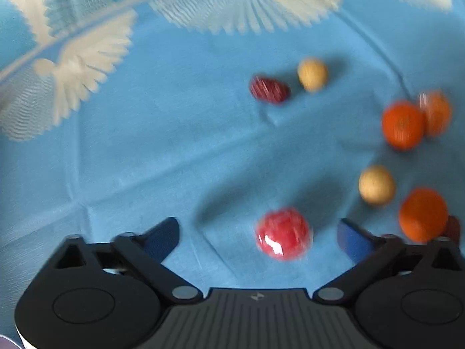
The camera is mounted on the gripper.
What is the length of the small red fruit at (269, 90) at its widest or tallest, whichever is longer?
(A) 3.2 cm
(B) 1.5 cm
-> (A)
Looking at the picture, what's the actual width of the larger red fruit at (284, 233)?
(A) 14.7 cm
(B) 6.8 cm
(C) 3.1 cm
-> (C)
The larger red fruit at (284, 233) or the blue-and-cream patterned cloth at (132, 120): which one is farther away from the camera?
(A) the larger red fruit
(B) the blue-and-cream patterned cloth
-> (B)
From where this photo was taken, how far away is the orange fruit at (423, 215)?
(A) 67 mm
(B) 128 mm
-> (B)
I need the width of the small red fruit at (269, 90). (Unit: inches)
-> 0.7 in
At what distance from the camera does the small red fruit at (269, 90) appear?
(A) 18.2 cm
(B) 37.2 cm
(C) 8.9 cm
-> (A)
